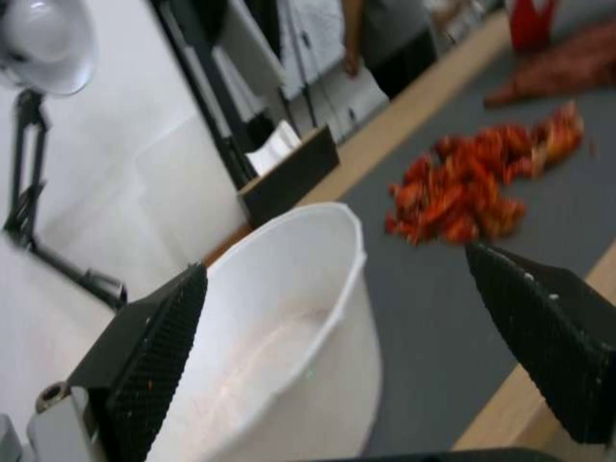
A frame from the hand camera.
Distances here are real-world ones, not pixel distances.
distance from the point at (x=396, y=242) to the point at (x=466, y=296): 11 centimeters
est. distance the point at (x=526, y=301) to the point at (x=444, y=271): 24 centimeters
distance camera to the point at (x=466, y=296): 28 centimeters
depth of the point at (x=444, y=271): 31 centimeters
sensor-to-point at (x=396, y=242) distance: 38 centimeters
